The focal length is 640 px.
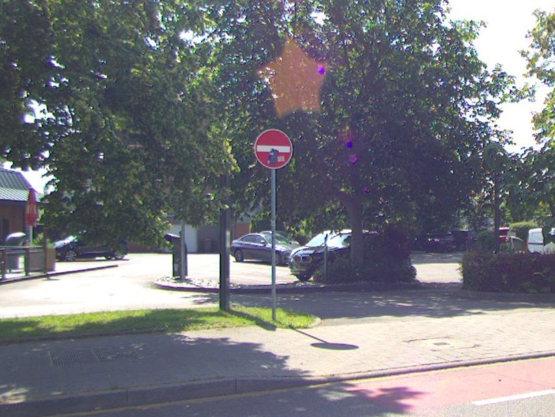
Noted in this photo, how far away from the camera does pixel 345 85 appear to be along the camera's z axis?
72.0ft

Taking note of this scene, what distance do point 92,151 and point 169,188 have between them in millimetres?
1040

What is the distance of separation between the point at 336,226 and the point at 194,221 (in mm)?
14449

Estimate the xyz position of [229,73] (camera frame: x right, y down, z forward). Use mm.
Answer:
(-1151, -3257, 16452)

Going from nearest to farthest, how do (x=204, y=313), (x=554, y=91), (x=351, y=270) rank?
(x=204, y=313)
(x=554, y=91)
(x=351, y=270)

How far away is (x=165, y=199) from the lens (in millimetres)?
8802

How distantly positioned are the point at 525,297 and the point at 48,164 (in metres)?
10.1

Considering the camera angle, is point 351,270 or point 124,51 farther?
point 351,270

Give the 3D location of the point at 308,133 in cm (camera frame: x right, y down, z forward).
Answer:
(101, -222, 1991)

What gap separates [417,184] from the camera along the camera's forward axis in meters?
18.8

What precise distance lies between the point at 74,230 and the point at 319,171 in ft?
38.1

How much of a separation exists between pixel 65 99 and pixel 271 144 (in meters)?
3.56

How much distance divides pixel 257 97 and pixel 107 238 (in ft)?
29.6

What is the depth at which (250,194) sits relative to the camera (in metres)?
17.6

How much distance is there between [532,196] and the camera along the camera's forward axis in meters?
14.2

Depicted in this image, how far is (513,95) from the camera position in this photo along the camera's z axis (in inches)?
680

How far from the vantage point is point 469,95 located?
17491mm

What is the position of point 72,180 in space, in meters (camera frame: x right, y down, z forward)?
(-2.68, -0.36, 9.06)

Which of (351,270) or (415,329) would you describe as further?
(351,270)

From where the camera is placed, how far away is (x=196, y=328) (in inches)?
351

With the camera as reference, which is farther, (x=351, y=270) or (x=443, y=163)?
(x=351, y=270)

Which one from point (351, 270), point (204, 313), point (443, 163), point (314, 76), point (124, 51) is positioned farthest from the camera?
point (351, 270)

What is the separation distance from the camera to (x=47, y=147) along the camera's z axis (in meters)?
8.76
